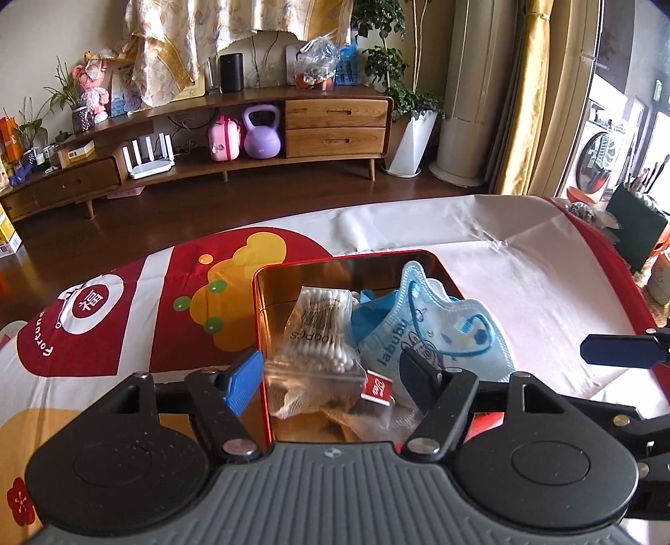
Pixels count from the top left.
Need the farther of the wooden sideboard near (335,125) and the point near (369,310) from the camera.
the wooden sideboard
distance camera pixel (344,175)
162.2cm
What is the true 3D distance from the light blue face mask near (440,330) to the red label near (377,387)?
5.6cm
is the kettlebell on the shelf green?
no, it's purple.
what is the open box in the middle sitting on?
it's on a table covered with a red and white patterned cloth.
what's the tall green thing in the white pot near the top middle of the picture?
it's a leafy houseplant.
the light blue face mask near (440,330) or the red tin near (344,259) nearer to camera
the light blue face mask
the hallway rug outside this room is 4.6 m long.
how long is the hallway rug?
4.6 m
